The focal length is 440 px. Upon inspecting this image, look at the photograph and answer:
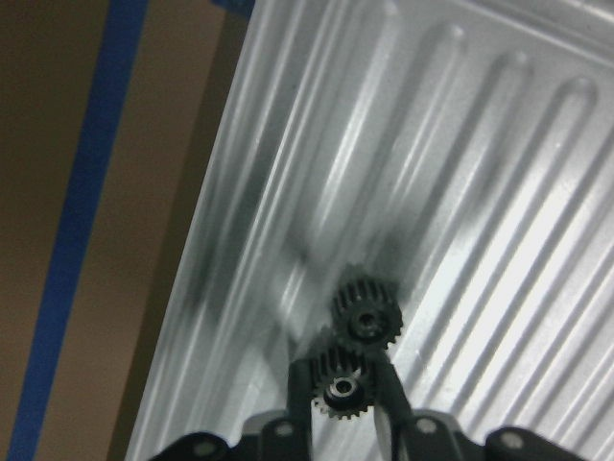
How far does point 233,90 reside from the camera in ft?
0.406

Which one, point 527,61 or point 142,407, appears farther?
point 142,407

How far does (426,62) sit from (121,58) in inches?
3.30

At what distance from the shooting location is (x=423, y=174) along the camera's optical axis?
0.131 m

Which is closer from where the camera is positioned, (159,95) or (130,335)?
(159,95)

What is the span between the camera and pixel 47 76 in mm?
124

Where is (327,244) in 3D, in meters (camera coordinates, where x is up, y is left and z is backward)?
(-0.005, -0.005, -0.138)

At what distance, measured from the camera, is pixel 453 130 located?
126 millimetres

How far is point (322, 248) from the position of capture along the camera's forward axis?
138 millimetres

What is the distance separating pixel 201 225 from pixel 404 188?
0.062 metres

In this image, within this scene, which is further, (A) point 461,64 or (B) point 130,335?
(B) point 130,335

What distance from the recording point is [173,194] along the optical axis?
13.4 centimetres

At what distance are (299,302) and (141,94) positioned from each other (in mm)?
78

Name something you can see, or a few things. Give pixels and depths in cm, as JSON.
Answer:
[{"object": "small dark bearing gear", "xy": [341, 387], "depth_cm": 14.7}, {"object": "tray", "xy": [460, 173], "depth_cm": 13.0}]

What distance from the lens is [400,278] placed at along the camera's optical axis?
0.463 ft

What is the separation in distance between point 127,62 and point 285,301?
0.276ft

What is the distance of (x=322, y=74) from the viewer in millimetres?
122

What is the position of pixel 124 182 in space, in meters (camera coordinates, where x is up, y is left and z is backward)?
(0.013, 0.057, -0.133)
